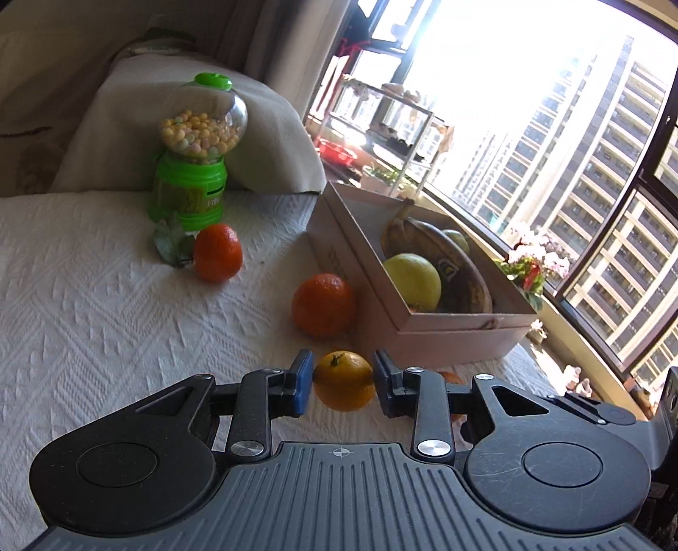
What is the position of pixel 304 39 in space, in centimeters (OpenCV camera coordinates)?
(-5.8, -40.2, 41.7)

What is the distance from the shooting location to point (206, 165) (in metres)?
0.262

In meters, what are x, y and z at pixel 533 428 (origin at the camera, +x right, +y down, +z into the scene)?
(0.047, 0.036, 0.061)

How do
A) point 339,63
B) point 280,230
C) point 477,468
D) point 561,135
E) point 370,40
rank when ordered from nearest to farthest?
1. point 477,468
2. point 280,230
3. point 561,135
4. point 370,40
5. point 339,63

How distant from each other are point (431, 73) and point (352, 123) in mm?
798

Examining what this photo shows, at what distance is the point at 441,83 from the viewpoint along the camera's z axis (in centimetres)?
204.6

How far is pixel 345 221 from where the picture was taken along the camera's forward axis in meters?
0.285

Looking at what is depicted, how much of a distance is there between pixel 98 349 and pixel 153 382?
0.044m

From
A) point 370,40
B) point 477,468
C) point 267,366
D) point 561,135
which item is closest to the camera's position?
point 477,468

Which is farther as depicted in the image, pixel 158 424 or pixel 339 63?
pixel 339 63

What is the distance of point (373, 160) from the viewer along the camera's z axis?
87.55 inches

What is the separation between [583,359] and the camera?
1.444 m

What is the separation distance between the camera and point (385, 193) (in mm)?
2076

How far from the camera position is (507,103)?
1799mm

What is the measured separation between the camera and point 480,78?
186.5 cm

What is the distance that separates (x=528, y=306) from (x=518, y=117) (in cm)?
217.4

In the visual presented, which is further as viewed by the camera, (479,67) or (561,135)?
(479,67)

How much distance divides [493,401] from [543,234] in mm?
2175

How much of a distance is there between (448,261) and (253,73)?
457 millimetres

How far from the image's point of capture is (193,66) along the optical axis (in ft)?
1.128

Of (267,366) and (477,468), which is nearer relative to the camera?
(477,468)

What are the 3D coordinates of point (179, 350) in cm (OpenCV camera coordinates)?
(-10.4, 4.6, 18.5)

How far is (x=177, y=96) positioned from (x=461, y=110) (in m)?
2.364
